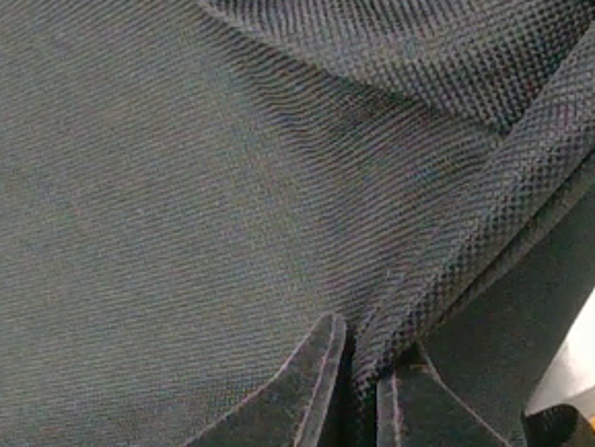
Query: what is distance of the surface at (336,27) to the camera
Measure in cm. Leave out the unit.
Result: 12.5
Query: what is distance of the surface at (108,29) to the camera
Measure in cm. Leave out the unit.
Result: 17.0
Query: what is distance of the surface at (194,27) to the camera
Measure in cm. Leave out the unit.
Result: 16.0
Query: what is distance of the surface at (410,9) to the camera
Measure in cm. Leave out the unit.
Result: 12.1
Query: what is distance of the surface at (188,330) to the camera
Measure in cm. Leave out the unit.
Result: 16.8
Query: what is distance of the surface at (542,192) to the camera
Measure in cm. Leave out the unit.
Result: 10.4
